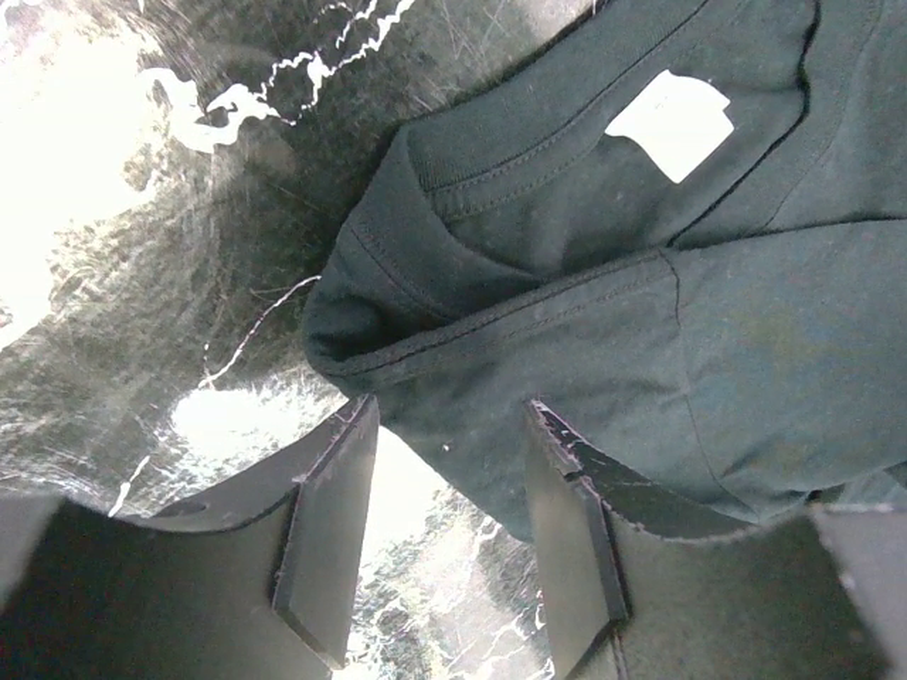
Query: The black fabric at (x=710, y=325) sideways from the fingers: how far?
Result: 9.8 centimetres to the right
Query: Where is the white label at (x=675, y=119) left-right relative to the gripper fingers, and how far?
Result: 7.0 centimetres to the right
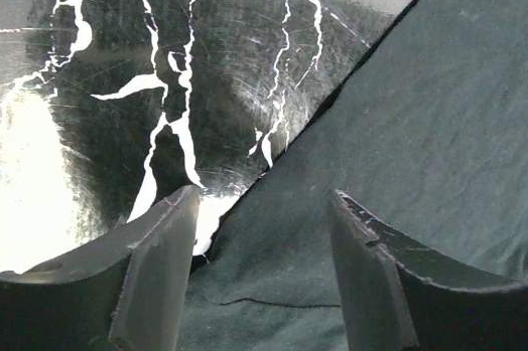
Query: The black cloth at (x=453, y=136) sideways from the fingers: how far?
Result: 9.2 centimetres to the right
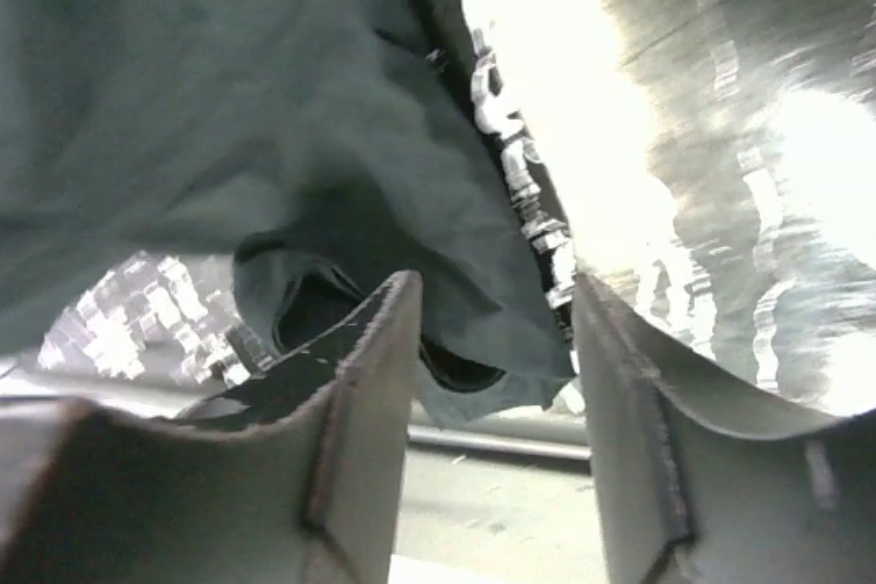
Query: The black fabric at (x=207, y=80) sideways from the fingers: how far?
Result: 14.8 centimetres to the left
